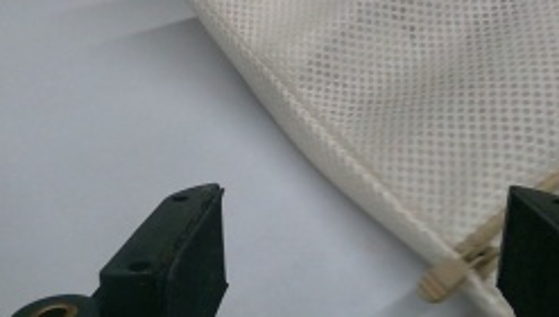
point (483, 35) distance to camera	242 mm
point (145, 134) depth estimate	251 mm
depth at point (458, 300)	174 mm
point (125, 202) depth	217 mm
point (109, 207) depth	215 mm
